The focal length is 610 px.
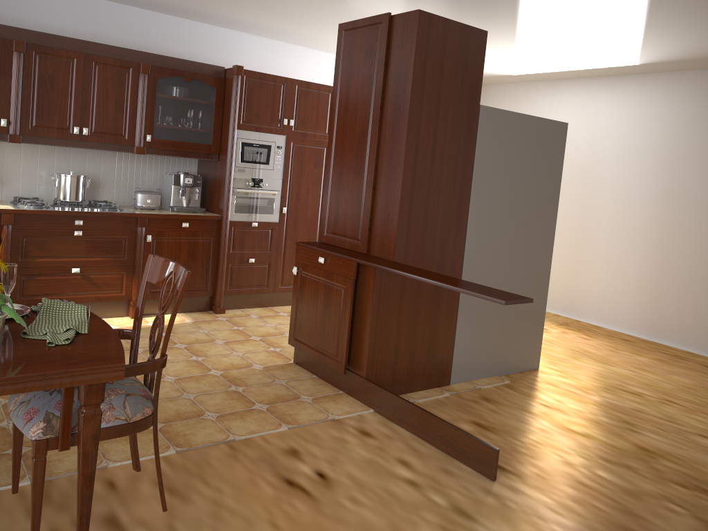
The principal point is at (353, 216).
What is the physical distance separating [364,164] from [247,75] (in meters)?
1.90

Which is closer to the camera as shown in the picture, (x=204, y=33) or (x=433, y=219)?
(x=433, y=219)

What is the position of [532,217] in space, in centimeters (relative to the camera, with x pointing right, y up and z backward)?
(121, -1, -414)

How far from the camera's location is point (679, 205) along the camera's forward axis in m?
5.46

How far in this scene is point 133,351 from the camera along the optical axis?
6.59 feet

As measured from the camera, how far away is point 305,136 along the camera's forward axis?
5.45m

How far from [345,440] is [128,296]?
2.46 meters

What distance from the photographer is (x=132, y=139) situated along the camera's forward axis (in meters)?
4.66

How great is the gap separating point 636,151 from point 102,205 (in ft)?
15.6

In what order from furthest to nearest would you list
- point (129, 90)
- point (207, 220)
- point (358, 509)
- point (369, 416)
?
point (207, 220) → point (129, 90) → point (369, 416) → point (358, 509)

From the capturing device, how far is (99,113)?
4505 millimetres

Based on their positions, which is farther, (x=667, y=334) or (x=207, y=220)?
(x=667, y=334)

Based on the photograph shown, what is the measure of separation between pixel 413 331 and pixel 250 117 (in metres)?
2.46

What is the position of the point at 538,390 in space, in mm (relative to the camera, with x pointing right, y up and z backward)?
(1179, -1116, -3911)

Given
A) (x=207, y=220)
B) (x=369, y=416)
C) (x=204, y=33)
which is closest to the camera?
(x=369, y=416)

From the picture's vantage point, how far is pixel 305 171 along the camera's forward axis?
216 inches

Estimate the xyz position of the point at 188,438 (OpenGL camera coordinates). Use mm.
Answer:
(-754, -1011, -2783)

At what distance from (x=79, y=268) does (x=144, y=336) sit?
28.2 inches

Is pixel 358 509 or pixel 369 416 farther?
pixel 369 416

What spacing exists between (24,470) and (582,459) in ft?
8.12

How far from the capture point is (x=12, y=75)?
4134mm

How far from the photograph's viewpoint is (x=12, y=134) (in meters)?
4.14

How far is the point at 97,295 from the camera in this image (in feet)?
14.9
